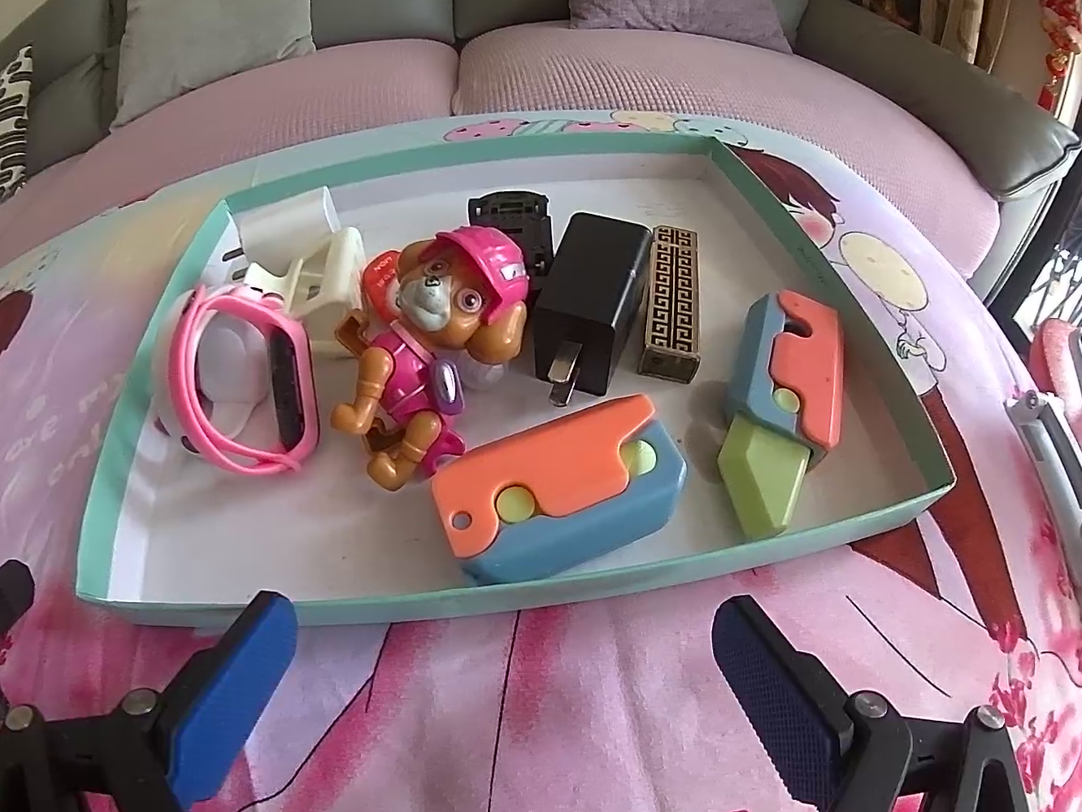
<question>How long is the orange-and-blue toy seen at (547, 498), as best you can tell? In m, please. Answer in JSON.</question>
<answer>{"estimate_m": 0.068}</answer>
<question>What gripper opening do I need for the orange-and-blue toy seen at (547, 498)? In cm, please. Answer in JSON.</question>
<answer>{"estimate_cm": 3.9}</answer>
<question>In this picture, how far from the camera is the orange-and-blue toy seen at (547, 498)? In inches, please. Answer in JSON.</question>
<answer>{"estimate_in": 5.1}</answer>
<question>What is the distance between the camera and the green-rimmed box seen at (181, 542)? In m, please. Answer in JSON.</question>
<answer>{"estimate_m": 0.153}</answer>
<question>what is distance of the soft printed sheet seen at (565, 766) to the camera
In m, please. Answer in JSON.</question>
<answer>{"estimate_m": 0.113}</answer>
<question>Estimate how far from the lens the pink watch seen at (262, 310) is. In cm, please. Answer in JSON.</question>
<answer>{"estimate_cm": 14.5}</answer>
